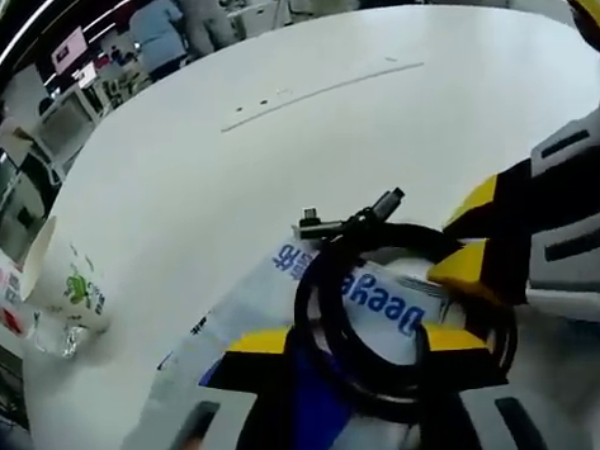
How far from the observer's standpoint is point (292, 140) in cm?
24.9

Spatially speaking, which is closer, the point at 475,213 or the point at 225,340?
the point at 475,213

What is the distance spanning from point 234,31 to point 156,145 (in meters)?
2.420

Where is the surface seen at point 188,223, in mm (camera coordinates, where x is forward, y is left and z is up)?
(218, 96, 0)

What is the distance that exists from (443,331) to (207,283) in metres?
0.147

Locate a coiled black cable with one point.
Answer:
(404,309)

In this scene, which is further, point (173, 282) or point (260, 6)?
point (260, 6)

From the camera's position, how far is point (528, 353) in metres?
0.090

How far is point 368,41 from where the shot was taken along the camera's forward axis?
0.414 m

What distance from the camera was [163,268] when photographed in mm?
196

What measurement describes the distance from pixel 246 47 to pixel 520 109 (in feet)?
2.160

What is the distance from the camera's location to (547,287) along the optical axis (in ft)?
0.184

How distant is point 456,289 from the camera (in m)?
0.111

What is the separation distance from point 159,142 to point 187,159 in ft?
0.362

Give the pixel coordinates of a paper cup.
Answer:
(71, 283)

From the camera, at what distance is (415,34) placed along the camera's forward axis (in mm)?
408

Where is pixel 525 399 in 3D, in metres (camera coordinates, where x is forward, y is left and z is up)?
(0.076, -0.106, -0.091)

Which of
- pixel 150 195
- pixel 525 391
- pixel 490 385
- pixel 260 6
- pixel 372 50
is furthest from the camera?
pixel 260 6

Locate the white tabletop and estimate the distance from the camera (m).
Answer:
(297, 142), 0.245 m

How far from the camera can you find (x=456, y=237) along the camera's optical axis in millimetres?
129
